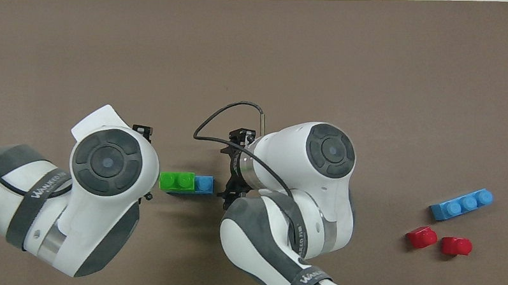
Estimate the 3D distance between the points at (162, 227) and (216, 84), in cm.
30.6
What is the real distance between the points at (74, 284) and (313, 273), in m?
0.545
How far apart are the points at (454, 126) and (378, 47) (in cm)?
21.9
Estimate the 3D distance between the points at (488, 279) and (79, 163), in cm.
79.7
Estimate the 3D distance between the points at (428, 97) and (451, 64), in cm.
8.3
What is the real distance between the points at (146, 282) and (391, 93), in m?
0.615
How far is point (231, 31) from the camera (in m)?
0.895
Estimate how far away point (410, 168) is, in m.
0.860
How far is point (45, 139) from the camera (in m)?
0.865
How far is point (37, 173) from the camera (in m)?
0.469
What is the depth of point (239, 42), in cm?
88.9
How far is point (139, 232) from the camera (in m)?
0.846
